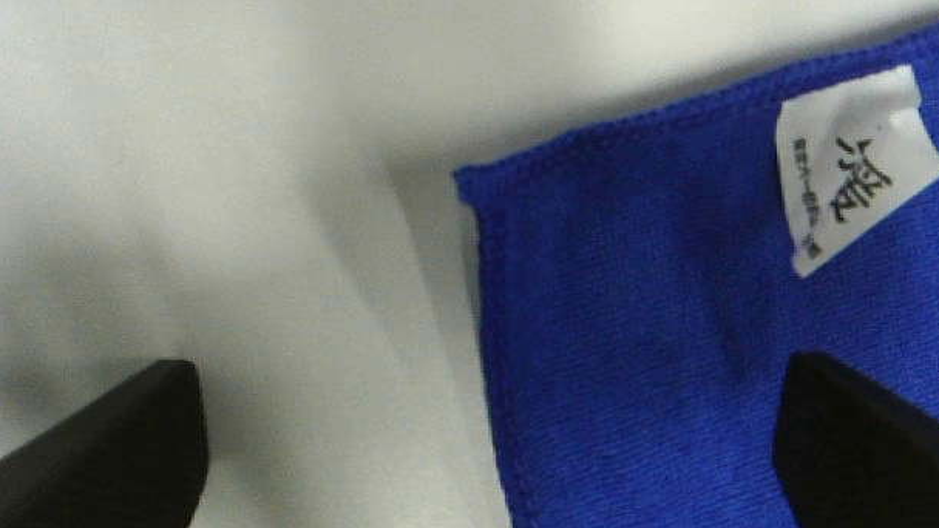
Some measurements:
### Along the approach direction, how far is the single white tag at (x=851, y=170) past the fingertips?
About 1.4 centimeters

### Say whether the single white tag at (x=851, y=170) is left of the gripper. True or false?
False

